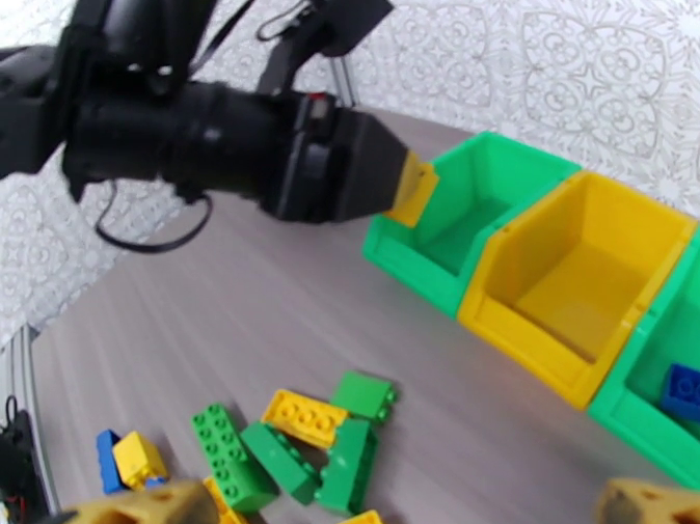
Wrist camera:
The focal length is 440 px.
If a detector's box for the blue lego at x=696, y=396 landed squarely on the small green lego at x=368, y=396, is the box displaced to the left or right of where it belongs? Left.
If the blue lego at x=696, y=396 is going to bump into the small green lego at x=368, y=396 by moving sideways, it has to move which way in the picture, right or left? Left.
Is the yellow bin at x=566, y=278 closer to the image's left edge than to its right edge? No.
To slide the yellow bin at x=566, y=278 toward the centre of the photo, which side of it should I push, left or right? Right.
